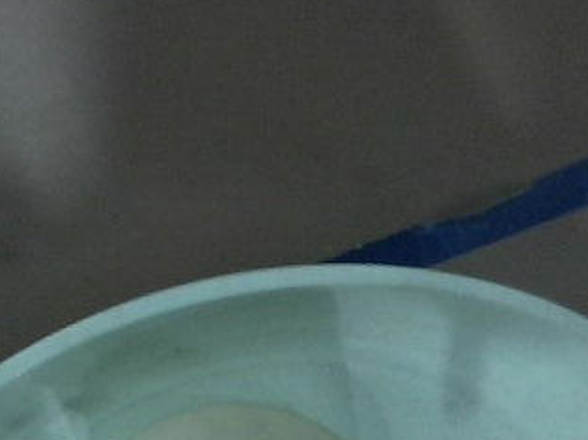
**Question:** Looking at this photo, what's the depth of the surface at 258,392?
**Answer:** The image puts the surface at 258,392 at a depth of 0.164 m.

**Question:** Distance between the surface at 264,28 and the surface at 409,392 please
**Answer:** Taking depth into account, the surface at 264,28 and the surface at 409,392 are 0.077 m apart.

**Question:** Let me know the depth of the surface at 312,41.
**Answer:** The distance between the lens and the surface at 312,41 is 0.145 m.

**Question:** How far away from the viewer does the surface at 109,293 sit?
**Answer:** From where the picture was taken, the surface at 109,293 is about 0.152 m away.

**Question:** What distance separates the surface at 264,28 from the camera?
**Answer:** The camera sees the surface at 264,28 at a depth of 0.143 m.

